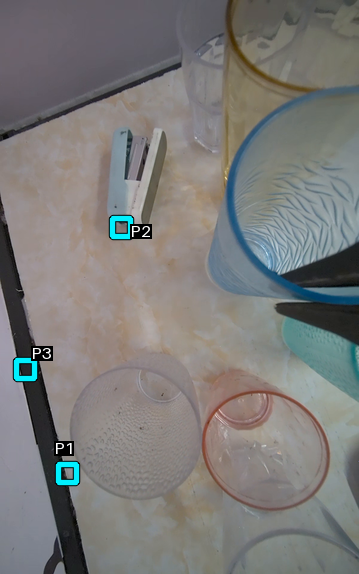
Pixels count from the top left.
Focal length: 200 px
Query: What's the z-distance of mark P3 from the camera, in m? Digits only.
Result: 0.254
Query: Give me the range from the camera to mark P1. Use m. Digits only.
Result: 0.225
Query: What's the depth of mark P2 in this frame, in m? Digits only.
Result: 0.236
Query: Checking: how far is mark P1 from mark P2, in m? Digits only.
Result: 0.284
